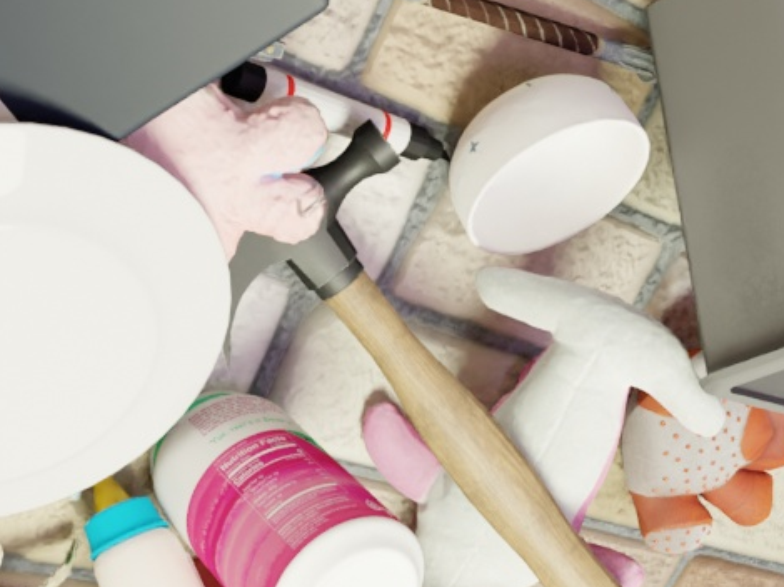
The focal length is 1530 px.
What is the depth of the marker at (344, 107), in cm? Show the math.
Edge pixels: (222, 75), (448, 157)
Actual size parallel to the image plane ≈ 12.2 cm
Apparent size = √((448 − 222)² + (157 − 75)²) = 240 px
Depth = focal length × actual size / apparent size = 1530 × 12.2 / 240 = 77.8 cm
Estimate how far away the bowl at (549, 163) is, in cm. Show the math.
Edge pixels: (461, 222), (631, 109)
Actual size parallel to the image plane ≈ 10.9 cm
Apparent size = √((631 − 461)² + (222 − 109)²) = 204 px
Depth = focal length × actual size / apparent size = 1530 × 10.9 / 204 = 81.8 cm
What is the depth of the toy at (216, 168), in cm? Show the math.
Edge pixels: (123, 143), (326, 142)
Actual size parallel to the image plane ≈ 9.7 cm
Apparent size = √((326 − 123)² + (143 − 142)²) = 203 px
Depth = focal length × actual size / apparent size = 1530 × 9.7 / 203 = 73.1 cm
